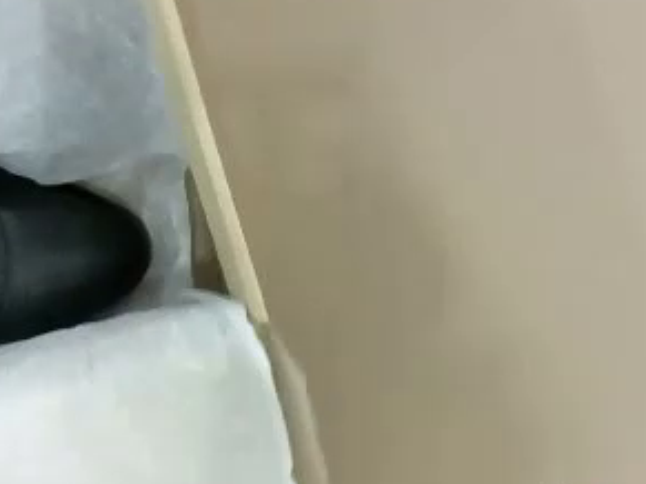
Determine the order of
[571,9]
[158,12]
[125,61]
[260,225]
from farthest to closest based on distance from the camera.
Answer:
[571,9]
[260,225]
[125,61]
[158,12]

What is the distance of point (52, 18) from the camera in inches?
11.34

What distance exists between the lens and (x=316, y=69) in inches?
16.02

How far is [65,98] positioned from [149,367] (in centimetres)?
11.1

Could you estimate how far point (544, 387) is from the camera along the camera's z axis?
44.1 centimetres

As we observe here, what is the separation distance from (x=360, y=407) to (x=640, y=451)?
0.185 metres

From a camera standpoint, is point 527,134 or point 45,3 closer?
point 45,3

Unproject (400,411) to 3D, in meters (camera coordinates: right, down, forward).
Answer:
(0.041, 0.091, 0.422)

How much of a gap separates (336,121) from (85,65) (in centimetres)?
14.8

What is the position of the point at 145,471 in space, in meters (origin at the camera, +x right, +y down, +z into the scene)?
(-0.069, 0.088, 0.297)

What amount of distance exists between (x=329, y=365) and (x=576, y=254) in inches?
6.08

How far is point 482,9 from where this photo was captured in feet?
1.397

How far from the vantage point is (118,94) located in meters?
0.315

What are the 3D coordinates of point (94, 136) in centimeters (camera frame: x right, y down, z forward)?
(-9.4, -4.4, 32.0)

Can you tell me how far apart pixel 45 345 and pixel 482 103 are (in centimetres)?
26.5

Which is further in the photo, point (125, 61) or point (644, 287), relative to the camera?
point (644, 287)

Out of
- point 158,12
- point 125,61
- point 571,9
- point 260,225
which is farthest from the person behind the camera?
point 571,9

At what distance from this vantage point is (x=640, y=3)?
1.471 ft

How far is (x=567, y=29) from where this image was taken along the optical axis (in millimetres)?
438

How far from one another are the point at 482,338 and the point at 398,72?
0.494ft

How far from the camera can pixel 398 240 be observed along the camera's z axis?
1.375ft

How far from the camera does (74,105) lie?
1.004 feet
